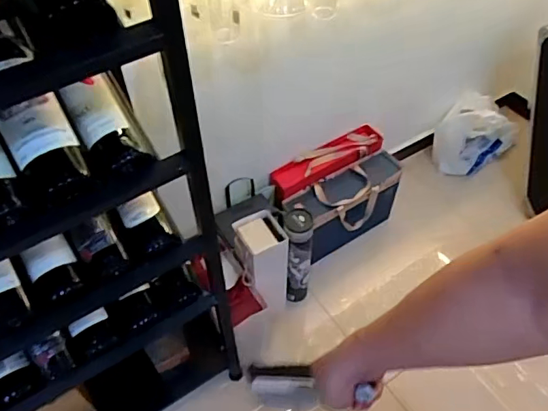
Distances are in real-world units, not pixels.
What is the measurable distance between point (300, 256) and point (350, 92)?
1.932ft

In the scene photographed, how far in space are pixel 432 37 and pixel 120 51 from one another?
1.271 meters

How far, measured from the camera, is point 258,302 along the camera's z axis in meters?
1.299

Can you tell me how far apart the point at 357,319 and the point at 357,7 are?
173.4 cm

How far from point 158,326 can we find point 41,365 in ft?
0.703

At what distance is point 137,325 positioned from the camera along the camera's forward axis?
93.1cm

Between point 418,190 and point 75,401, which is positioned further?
point 418,190

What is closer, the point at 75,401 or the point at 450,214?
the point at 75,401

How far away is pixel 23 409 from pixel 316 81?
3.608 feet

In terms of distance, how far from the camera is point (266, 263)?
128.4 cm

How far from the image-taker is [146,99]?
2.998 ft

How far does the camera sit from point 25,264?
2.387 feet

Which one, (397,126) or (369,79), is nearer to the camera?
(369,79)

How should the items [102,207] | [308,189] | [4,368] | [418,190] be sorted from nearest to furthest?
1. [102,207]
2. [4,368]
3. [308,189]
4. [418,190]

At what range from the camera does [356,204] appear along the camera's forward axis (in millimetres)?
1460

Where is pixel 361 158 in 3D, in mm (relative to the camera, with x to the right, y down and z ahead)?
(272, -146, 1532)

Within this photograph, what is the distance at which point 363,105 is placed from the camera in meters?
1.695

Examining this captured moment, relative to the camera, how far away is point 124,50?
513 millimetres

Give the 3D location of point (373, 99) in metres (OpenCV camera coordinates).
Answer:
(0.341, -0.365, 1.683)

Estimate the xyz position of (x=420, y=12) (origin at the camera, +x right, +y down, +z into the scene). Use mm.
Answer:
(413, -544, 1384)

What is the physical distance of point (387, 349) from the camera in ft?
1.617

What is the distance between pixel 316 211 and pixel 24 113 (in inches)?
37.13

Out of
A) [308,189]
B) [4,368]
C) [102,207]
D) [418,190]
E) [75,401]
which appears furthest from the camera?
[418,190]
